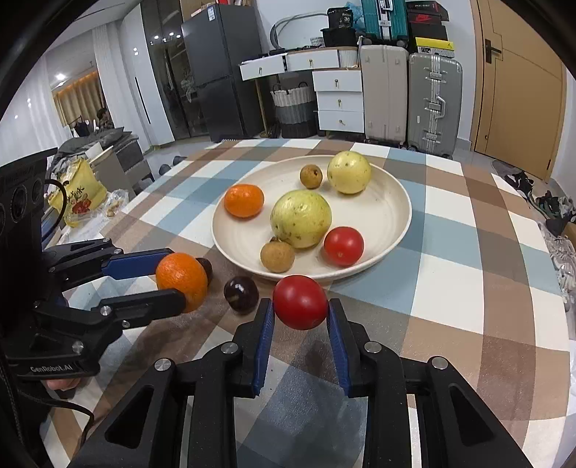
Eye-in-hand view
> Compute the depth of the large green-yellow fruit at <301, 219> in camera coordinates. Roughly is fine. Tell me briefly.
Roughly 8 inches.
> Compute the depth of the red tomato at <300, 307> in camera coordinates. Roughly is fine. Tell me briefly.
Roughly 5 inches.
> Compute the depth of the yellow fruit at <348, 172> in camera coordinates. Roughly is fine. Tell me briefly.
Roughly 10 inches.
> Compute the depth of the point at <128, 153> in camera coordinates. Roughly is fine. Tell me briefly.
Roughly 62 inches.
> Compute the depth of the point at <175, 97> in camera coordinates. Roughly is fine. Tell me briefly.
Roughly 95 inches.
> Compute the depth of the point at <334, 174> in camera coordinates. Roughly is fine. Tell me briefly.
Roughly 11 inches.
